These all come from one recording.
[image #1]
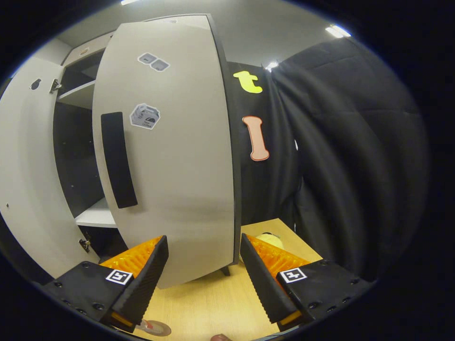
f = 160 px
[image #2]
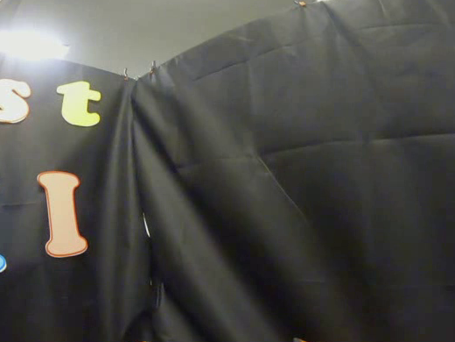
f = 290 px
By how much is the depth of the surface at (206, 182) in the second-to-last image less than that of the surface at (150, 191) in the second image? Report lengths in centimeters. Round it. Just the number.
64
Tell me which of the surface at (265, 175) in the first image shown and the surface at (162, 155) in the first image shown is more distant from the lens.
surface at (265, 175) in the first image shown
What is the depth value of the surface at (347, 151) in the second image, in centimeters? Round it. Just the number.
59
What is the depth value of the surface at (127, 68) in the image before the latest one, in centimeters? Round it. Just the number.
16
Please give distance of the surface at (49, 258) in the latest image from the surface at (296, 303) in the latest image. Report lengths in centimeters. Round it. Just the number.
69
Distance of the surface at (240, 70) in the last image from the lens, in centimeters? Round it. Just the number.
84
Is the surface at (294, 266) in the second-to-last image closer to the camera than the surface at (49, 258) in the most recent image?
Yes.
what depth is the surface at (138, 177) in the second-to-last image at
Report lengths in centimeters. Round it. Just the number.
21
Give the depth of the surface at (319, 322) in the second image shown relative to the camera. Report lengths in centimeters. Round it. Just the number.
53
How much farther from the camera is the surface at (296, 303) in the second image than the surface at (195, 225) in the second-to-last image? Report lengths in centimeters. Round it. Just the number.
29
